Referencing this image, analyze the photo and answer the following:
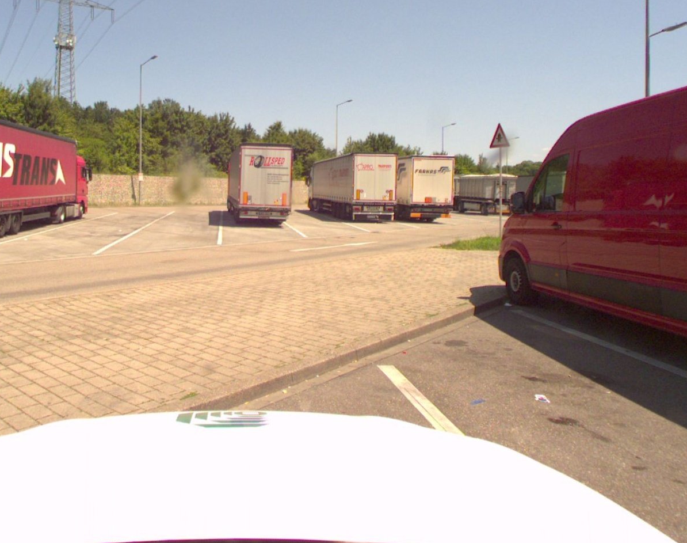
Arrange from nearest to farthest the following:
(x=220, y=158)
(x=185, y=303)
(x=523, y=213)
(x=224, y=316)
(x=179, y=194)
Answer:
(x=224, y=316) < (x=185, y=303) < (x=523, y=213) < (x=179, y=194) < (x=220, y=158)

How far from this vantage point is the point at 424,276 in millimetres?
10883

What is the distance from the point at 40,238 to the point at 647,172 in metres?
17.5

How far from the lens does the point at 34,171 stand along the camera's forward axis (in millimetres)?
19775

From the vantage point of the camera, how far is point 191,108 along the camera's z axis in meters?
56.0

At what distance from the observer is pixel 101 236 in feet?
62.6

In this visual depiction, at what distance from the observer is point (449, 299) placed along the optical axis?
8.69 m

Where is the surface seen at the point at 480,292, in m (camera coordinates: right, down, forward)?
(1.92, 0.27, 9.30)

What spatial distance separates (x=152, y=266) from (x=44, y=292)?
3.89 meters

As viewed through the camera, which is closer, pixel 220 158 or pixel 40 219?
pixel 40 219

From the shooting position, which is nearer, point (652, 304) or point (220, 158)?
point (652, 304)

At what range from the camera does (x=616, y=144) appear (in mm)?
6600

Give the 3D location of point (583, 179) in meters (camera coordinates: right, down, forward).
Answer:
(2.64, -1.09, 7.22)

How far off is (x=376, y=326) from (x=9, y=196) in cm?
1631

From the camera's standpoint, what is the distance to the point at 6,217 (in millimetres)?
17503

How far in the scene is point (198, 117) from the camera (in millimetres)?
56139

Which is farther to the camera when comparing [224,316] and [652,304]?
[224,316]

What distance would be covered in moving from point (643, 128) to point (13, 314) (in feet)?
23.1

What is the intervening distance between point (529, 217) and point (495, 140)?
34.6ft

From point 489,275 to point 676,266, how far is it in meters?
5.48

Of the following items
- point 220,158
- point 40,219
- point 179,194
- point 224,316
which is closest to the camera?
point 224,316

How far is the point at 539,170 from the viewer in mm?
8247

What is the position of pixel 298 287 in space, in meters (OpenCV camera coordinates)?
(-0.79, 0.25, 8.88)
